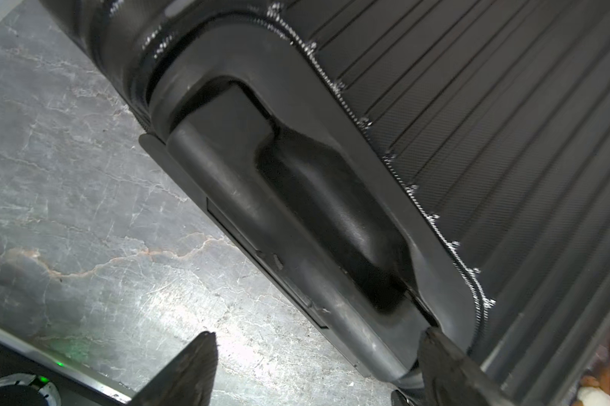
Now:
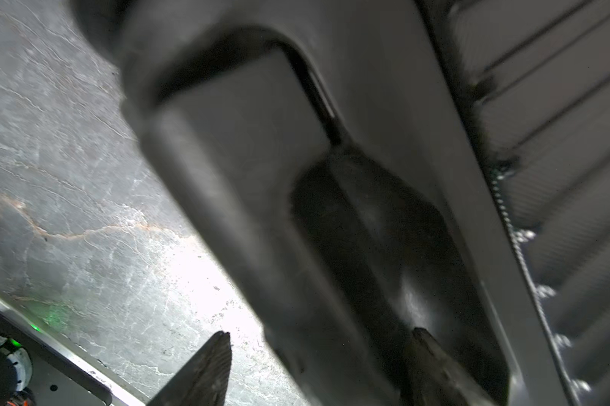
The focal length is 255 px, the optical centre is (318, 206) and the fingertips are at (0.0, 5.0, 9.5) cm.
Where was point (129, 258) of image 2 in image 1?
[136, 283]
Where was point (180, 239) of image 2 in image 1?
[178, 257]
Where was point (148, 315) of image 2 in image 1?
[160, 332]
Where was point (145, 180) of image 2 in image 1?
[142, 213]
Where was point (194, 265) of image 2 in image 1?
[195, 278]
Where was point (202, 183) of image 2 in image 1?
[204, 159]
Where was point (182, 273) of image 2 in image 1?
[185, 287]
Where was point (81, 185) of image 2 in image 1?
[87, 227]
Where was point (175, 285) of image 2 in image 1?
[180, 299]
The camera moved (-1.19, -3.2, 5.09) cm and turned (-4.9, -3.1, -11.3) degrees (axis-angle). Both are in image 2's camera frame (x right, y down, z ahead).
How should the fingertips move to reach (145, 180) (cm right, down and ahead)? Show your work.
Same point in image 1: (142, 213)
Lens distortion: small, but non-square pixels can throw off triangulation
Depth ≈ 24.3 cm
Right of the camera ≈ -16.5 cm
Down from the camera ≈ -2.3 cm
From the fingertips = (right, down, depth) - fingertips = (-16.5, -2.3, 24.3) - (0.0, 5.0, 9.5) = (-16.5, -7.3, 14.8) cm
Would the fingertips close on that exact spot? no
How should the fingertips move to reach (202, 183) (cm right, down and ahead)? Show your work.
Same point in image 1: (204, 159)
Lens distortion: small
With the camera's turn undone = (204, 159) rotated by (4.9, 3.1, 11.3) degrees = (231, 117)
Parallax in y = 117 - 183 = -66 px
Pixels from centre = 117 - 206 = -89 px
Depth = (focal length · move down - pixels from centre · move ahead) / parallax = (255 · (-3.2) - (-89) · 5.09) / (-66) = (-816 - (-453.01)) / (-66) = -362.99 / (-66) = 5.5 cm
Right of the camera = (x - centre x) · depth / focal length = (202 - 318) · 5.5 / 255 = -2.5 cm
Down from the camera = (y - centre y) · depth / focal length = (183 - 206) · 5.5 / 255 = -0.5 cm
From the fingertips = (right, down, depth) - fingertips = (-2.5, -0.5, 5.5) - (0.0, 5.0, 9.5) = (-2.5, -5.5, -4.0) cm
Would the fingertips close on that exact spot? no
